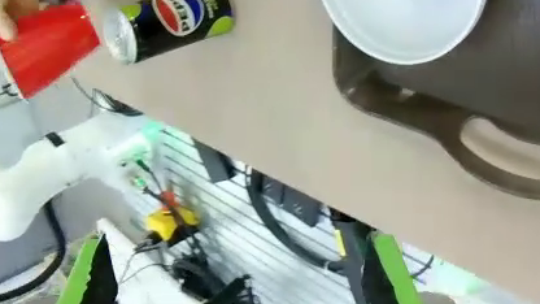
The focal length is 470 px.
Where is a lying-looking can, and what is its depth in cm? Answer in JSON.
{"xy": [143, 30], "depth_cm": 38.3}
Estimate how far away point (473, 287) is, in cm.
49.6
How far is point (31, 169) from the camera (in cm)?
83.0
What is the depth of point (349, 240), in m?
0.587
